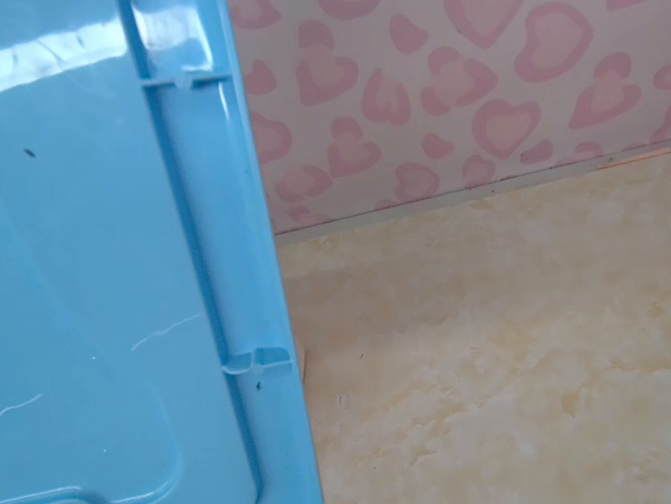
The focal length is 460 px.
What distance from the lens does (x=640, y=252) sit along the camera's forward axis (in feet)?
1.34

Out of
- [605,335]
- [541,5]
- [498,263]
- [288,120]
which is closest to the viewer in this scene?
[605,335]

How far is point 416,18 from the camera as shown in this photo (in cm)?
43.2

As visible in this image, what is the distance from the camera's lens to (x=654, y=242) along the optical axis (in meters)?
0.41

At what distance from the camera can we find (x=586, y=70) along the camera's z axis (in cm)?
44.3

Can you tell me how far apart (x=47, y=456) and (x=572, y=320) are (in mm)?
401

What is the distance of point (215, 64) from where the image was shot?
11.8 cm

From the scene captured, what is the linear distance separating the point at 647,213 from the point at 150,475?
478mm

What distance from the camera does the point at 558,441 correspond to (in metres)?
0.35

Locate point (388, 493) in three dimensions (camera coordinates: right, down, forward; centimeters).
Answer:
(4.8, 20.3, 38.6)

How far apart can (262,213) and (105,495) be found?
4.37 inches

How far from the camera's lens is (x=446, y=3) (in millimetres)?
420

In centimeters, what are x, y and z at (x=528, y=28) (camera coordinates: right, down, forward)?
(18.0, -19.0, 42.4)

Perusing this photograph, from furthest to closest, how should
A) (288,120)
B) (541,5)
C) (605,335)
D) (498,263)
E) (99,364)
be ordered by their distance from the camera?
(288,120) → (498,263) → (541,5) → (605,335) → (99,364)

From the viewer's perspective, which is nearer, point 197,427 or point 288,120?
point 197,427

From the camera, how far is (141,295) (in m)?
0.14

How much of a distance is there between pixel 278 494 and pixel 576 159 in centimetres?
50.3

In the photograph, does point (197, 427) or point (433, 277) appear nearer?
point (197, 427)

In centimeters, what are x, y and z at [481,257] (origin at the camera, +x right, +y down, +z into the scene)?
(16.0, 0.7, 48.0)

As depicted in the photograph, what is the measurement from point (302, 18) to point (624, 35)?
29.7cm

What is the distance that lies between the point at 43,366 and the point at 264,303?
0.222 ft

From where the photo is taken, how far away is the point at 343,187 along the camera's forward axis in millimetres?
590
